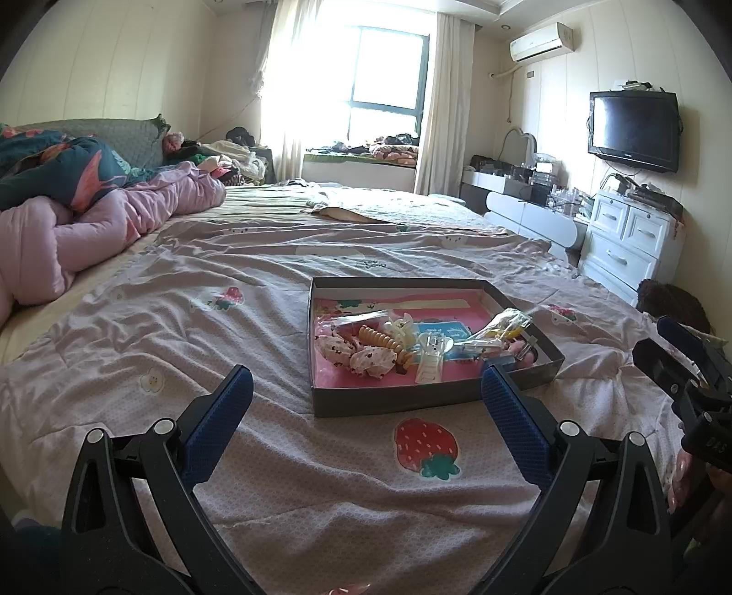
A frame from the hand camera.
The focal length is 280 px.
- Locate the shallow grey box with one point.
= column 411, row 398
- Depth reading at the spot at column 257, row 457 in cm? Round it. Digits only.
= 18
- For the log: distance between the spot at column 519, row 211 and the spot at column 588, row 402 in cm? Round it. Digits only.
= 196
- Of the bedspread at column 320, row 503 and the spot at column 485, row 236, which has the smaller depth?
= bedspread at column 320, row 503
